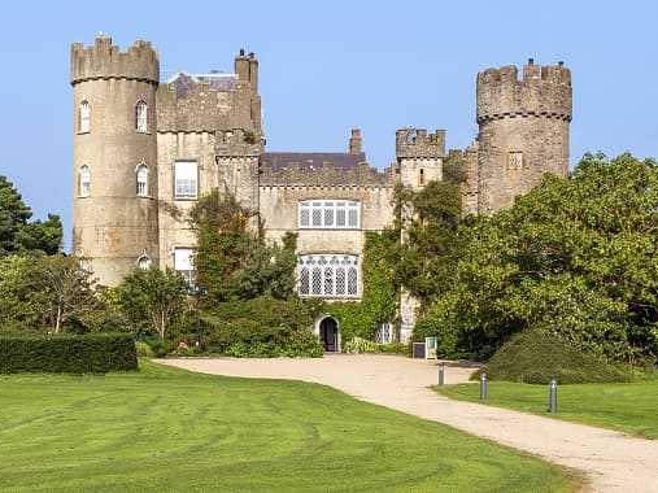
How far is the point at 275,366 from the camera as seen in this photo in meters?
45.8

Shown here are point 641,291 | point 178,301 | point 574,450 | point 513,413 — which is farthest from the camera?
point 178,301

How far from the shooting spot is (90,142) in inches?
2293

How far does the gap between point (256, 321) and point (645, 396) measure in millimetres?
25251

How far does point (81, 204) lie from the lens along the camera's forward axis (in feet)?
192

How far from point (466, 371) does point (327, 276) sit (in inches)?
694

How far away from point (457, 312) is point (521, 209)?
4.20 m

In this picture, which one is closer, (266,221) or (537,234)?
(537,234)

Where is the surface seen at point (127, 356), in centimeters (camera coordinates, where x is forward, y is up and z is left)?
(4208, -366, 671)

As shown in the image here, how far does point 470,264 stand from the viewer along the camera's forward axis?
4241cm

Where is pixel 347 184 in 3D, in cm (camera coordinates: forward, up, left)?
(5947, 292, -86)

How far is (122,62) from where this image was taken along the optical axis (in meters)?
57.9

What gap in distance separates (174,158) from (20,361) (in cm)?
2078

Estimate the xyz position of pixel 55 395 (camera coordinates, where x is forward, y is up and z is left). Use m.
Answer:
(31.03, -3.65, 6.72)

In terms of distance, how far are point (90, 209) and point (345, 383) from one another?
2464cm

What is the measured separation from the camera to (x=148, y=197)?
58920mm

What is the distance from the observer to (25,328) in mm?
50711

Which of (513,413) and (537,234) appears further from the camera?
(537,234)

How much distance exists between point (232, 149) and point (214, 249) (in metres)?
5.03

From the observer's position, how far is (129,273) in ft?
189

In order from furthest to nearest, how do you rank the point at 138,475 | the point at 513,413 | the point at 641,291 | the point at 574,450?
the point at 641,291 → the point at 513,413 → the point at 574,450 → the point at 138,475

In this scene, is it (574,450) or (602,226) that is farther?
(602,226)

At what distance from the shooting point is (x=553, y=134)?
2227 inches
